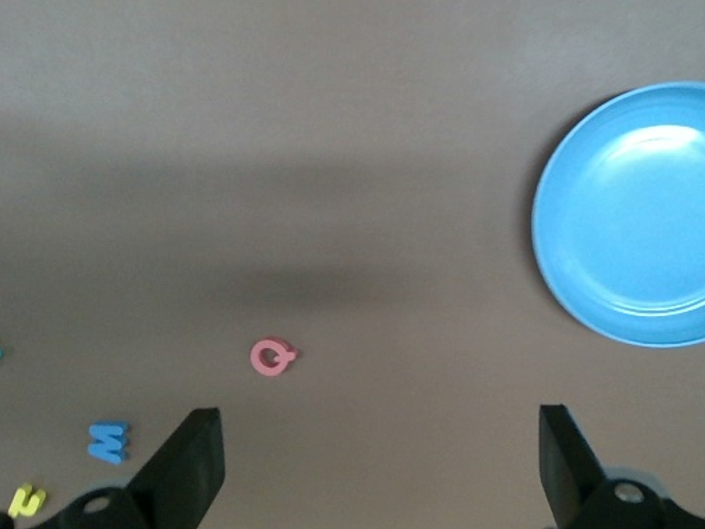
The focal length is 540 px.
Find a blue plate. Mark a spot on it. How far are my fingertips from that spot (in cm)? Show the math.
Where the fingertips would meet: pixel (382, 414), depth ≈ 16.4 cm
Blue plate: pixel (672, 216), depth ≈ 41.1 cm
Forward = object depth − fingertip depth = 41.1 − 16.4 = 24.7 cm
Right of the fingertips ≈ 20.6 cm
Down from the fingertips ≈ -6.1 cm
Distance = √(forward² + right² + down²) = √(24.7² + 20.6² + (-6.1)²) = 32.7 cm
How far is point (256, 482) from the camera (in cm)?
48.6
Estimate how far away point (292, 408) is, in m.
0.47
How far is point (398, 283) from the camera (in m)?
0.44
